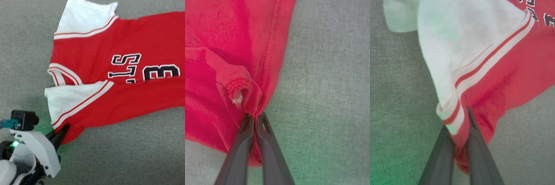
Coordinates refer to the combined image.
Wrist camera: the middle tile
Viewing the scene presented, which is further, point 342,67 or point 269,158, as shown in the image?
point 342,67

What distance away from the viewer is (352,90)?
0.120 meters

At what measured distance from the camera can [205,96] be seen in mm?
97

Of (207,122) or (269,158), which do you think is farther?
(207,122)

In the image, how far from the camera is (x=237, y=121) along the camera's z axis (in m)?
0.098

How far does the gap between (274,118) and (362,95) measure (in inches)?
3.07

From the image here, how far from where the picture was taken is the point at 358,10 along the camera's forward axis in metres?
0.134

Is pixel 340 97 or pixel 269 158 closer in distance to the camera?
pixel 269 158

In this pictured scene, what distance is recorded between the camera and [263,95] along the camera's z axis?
0.100 metres

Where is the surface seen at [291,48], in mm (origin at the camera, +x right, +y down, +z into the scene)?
(12, -40, 118)

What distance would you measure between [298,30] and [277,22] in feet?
0.074

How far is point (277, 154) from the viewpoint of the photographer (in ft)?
0.203

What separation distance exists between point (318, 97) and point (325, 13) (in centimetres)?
8.1

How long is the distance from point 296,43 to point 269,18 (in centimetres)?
3.2

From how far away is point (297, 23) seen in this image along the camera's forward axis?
12.2 centimetres

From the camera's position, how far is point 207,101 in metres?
0.097

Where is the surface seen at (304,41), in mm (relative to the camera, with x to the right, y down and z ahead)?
(24, -46, 120)

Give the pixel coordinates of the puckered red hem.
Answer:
[241, 90]
